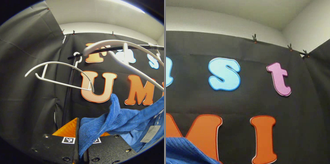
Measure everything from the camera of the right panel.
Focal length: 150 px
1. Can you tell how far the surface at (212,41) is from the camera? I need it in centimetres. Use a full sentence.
The surface at (212,41) sits 82.9 cm from the camera.
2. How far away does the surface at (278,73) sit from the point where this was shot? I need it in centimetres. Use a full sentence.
Looking through the camera, the surface at (278,73) is about 87.8 cm away.
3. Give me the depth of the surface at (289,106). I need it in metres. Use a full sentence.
The distance from the camera to the surface at (289,106) is 0.773 m.
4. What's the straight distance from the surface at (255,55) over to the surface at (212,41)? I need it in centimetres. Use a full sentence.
The surface at (255,55) and the surface at (212,41) sit about 28.7 cm from each other.
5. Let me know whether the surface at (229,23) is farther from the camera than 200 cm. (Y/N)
N.
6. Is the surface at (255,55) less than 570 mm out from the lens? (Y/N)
N.
